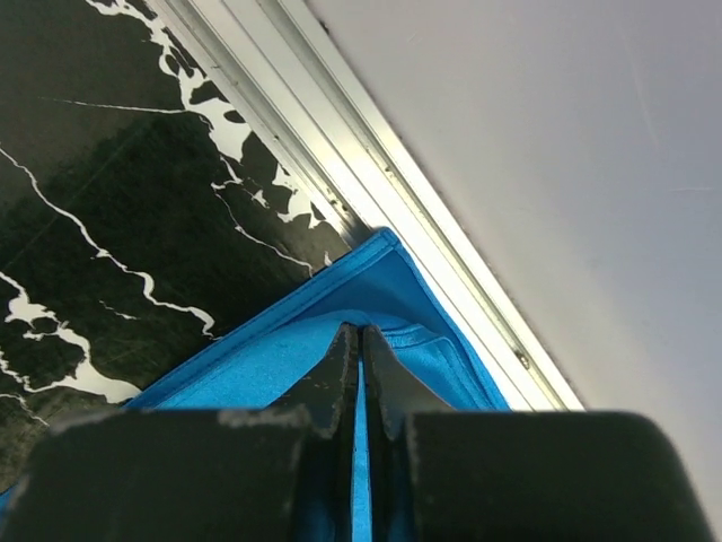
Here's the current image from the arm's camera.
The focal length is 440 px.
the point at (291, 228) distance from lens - 16.6 cm
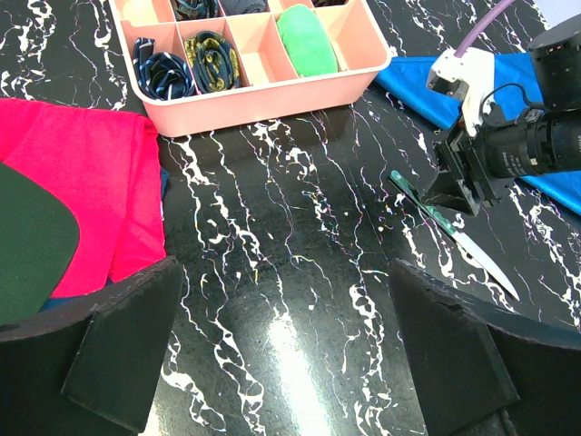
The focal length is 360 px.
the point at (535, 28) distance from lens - 64.6 cm
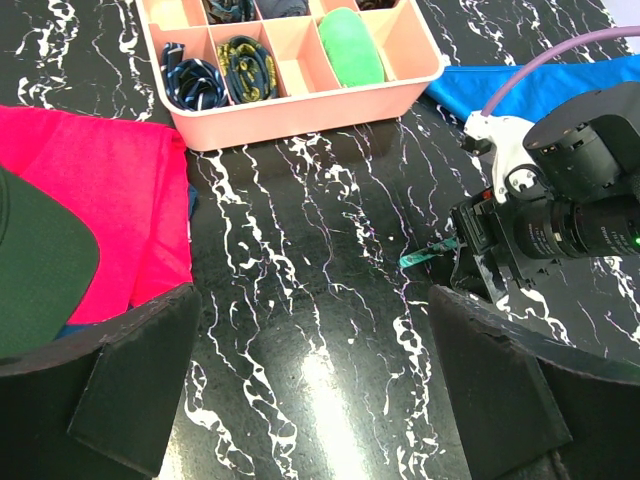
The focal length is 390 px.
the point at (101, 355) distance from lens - 7.9 cm
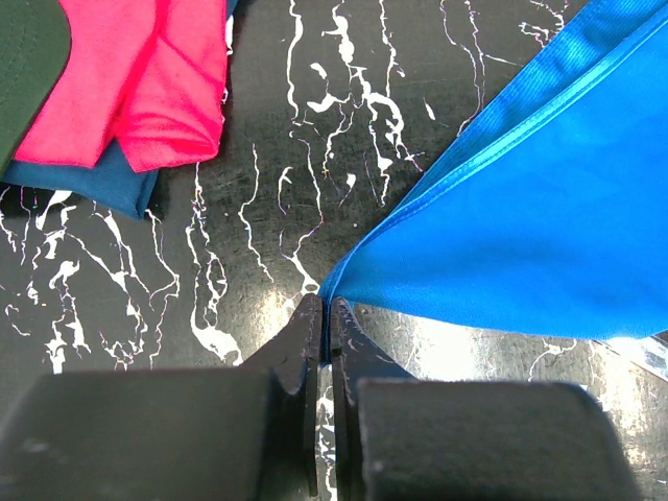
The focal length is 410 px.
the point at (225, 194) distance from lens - 23.9 cm
